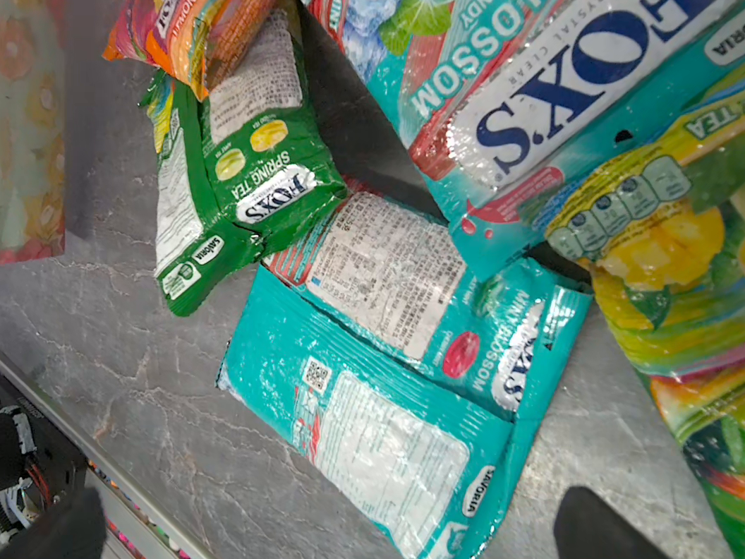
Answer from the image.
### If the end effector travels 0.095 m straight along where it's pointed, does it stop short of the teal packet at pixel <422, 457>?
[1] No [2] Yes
[1] No

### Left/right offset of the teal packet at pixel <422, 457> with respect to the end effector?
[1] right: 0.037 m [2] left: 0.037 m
[1] right: 0.037 m

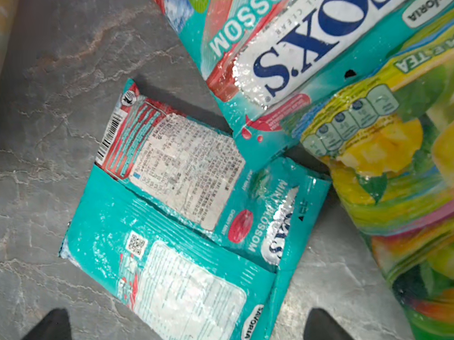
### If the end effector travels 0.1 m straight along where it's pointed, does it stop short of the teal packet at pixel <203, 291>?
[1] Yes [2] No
[2] No

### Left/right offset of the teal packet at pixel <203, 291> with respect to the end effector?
right: 0.010 m

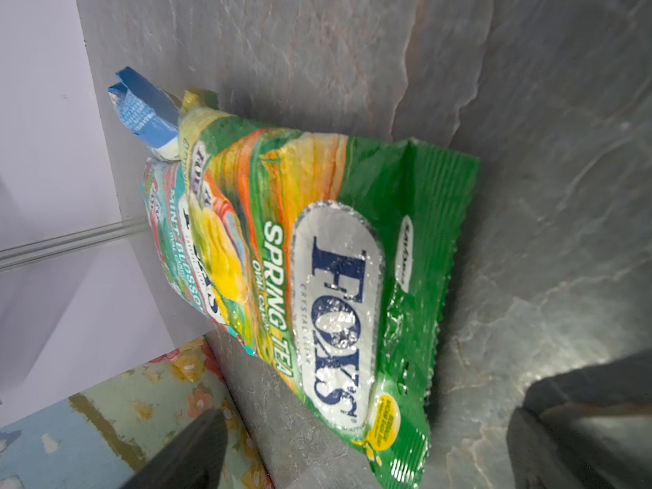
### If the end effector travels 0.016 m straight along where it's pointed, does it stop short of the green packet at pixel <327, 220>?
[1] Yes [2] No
[1] Yes

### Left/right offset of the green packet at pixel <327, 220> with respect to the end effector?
left: 0.012 m

